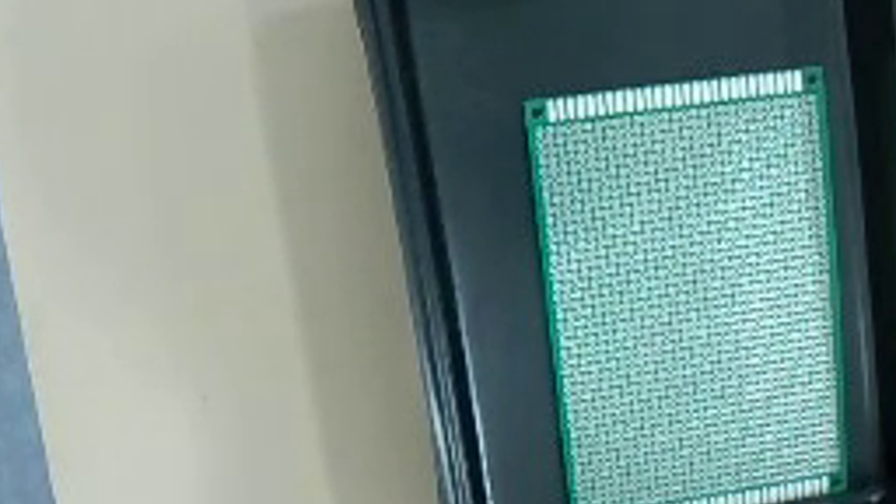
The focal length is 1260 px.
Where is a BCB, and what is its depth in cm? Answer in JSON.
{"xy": [687, 309], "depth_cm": 32.7}
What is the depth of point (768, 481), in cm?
34.0
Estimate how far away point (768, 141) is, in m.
0.319
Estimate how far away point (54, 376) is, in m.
0.317
